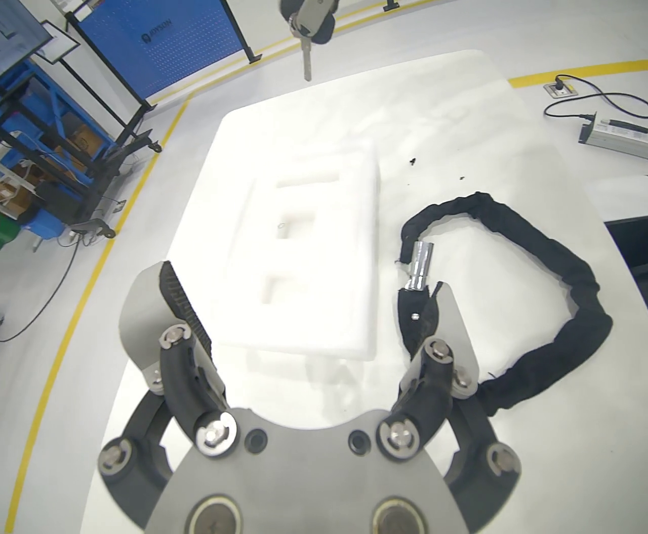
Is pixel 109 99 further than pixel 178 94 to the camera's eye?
No

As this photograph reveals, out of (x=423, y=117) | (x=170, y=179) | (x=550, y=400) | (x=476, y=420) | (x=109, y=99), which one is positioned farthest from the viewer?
(x=109, y=99)

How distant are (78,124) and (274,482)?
3526 mm

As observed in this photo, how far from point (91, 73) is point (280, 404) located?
387.9 centimetres

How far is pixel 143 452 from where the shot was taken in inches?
2.62

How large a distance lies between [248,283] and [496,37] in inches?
87.23

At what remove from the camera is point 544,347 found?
0.199 m

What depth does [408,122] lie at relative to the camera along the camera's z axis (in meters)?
0.399

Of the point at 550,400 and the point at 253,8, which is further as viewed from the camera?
the point at 253,8

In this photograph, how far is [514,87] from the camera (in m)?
1.127

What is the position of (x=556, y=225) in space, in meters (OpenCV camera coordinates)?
(0.271, -0.050, 0.250)

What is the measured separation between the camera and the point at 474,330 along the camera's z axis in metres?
0.227

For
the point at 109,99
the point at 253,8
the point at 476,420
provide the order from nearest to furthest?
the point at 476,420 → the point at 253,8 → the point at 109,99

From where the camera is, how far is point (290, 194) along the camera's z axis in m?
0.350

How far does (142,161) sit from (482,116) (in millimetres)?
2824

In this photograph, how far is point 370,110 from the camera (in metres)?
0.446

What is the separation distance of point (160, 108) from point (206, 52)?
0.897 metres

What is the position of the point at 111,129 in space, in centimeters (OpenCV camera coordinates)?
(-221.6, -158.4, 255.3)

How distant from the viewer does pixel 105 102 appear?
8.120ft

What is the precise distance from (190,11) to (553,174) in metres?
3.338

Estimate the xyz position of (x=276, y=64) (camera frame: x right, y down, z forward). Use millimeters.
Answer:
(-321, -2000, 2261)

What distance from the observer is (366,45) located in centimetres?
183.4

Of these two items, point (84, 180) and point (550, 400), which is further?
point (84, 180)
